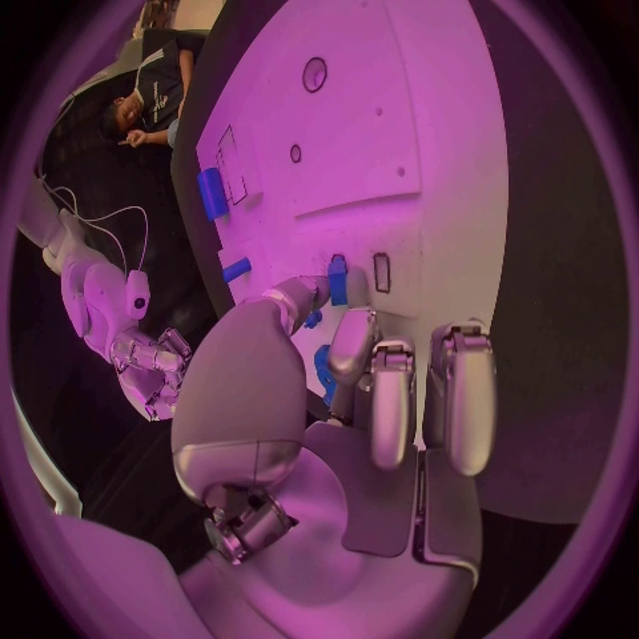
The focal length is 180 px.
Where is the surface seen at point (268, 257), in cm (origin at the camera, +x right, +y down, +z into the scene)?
(-6.8, -6.2, 21.6)

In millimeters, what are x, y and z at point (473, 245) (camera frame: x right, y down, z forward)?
(92, -36, 85)

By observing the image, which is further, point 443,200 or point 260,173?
point 260,173

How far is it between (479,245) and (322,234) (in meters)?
0.116

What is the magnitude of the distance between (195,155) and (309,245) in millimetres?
315

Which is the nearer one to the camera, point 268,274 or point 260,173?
point 260,173

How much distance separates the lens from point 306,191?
0.433 ft

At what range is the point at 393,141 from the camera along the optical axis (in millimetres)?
82

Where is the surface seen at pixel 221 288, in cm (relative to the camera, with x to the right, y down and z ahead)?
(-25.1, -6.2, 41.0)

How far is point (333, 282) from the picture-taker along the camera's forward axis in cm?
13.5

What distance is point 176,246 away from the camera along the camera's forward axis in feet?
2.665

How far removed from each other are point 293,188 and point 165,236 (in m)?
1.078

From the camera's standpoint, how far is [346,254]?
138mm

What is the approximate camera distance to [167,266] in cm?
80.0

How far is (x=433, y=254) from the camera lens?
0.341ft

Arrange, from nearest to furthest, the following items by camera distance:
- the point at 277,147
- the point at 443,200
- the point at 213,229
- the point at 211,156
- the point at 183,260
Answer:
the point at 443,200, the point at 277,147, the point at 211,156, the point at 213,229, the point at 183,260

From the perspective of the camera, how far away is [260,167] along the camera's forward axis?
0.514 ft

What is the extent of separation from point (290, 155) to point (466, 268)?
0.484ft

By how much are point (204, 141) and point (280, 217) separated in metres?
0.201

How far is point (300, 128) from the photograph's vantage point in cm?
10.9

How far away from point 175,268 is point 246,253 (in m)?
0.991

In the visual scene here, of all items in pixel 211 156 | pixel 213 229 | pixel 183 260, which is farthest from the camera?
pixel 183 260

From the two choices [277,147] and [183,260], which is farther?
[183,260]
